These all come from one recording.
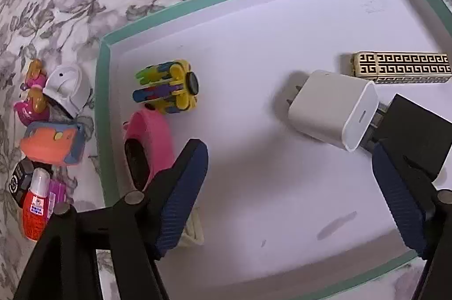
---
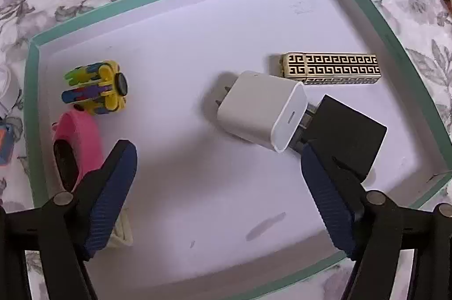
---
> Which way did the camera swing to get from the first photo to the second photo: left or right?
Right
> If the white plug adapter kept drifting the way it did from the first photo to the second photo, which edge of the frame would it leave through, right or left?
Left
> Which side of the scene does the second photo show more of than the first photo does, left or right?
Right
